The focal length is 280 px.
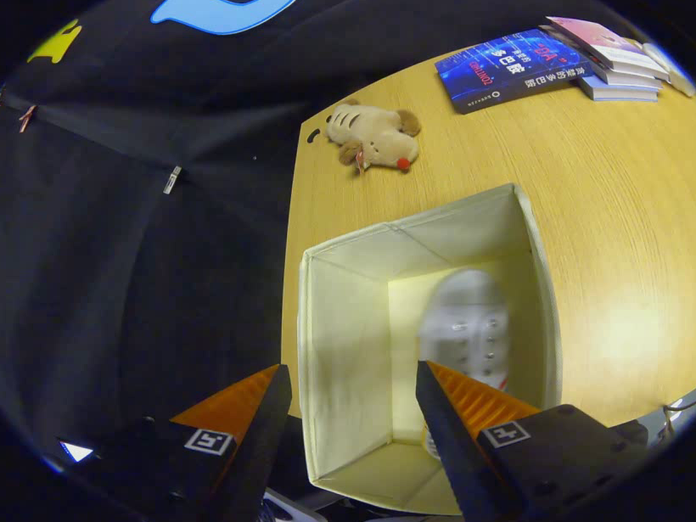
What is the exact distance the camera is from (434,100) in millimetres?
427

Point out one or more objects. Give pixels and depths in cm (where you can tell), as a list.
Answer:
- open cream fabric storage box [345, 350]: 27.6 cm
- plush toy [373, 138]: 41.0 cm
- table [618, 223]
- blue book [502, 69]
- white shoe [466, 327]

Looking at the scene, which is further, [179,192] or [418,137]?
[179,192]

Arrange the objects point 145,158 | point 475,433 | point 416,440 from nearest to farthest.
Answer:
point 475,433
point 416,440
point 145,158

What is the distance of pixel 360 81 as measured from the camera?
1.989ft

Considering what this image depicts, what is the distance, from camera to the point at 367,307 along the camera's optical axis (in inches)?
12.70

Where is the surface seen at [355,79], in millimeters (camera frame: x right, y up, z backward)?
(16, 557, -595)

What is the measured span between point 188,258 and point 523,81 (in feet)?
3.168

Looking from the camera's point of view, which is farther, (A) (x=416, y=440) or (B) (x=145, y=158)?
(B) (x=145, y=158)

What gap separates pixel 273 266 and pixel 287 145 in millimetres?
493

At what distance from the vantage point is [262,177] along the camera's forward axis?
95.0cm

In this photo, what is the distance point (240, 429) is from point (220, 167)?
1.008 meters

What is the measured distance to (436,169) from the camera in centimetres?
39.1

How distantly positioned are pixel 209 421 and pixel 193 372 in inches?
31.66

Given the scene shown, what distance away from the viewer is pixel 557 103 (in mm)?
266

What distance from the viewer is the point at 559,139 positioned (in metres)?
0.266

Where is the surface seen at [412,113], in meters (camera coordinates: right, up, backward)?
(0.111, 0.299, -0.418)

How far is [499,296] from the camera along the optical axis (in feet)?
0.897
